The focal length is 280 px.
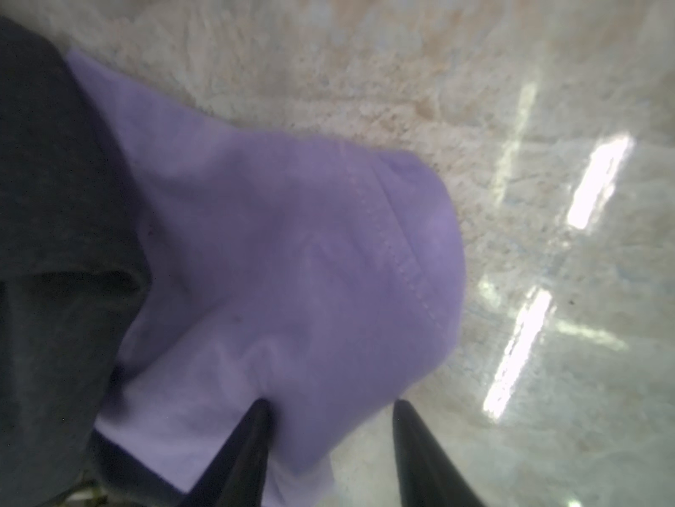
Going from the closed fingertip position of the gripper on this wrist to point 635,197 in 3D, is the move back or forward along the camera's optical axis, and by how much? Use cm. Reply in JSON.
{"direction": "back", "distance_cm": 1.9}

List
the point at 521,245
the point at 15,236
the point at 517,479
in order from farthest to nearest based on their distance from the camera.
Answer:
1. the point at 517,479
2. the point at 521,245
3. the point at 15,236

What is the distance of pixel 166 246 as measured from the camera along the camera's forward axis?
0.336 ft

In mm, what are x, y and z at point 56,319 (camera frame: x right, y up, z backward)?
(-80, -18, -80)

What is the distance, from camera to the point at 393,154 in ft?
0.279

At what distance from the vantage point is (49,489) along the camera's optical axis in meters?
0.110

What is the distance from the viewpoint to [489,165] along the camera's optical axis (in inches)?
3.20

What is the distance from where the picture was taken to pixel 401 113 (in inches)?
3.23

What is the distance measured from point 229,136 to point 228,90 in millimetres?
16

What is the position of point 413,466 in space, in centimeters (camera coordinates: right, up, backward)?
(2.1, -5.7, -8.1)

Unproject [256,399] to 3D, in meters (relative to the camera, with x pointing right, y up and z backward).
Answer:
(-0.028, -0.046, -0.096)

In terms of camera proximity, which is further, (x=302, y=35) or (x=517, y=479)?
(x=517, y=479)

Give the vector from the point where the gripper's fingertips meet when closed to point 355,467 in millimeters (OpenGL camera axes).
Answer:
(11, -49, -47)

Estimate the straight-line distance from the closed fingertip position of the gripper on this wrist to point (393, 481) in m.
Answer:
0.074

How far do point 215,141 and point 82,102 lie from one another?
4.5cm

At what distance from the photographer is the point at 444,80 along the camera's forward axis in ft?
0.251

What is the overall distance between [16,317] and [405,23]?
0.131 m

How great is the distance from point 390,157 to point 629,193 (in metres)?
0.063

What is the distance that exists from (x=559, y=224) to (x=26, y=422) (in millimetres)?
173

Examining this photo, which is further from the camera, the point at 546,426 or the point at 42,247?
the point at 546,426

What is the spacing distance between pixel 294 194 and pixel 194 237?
4.1 centimetres

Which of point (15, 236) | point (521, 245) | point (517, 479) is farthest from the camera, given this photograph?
point (517, 479)

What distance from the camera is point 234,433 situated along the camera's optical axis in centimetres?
7.6

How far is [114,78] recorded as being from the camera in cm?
9.1

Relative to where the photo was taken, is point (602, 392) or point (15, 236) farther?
point (602, 392)

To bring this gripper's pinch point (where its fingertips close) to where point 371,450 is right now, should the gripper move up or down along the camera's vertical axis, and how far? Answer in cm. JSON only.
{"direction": "down", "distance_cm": 3.6}

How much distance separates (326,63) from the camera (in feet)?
0.269
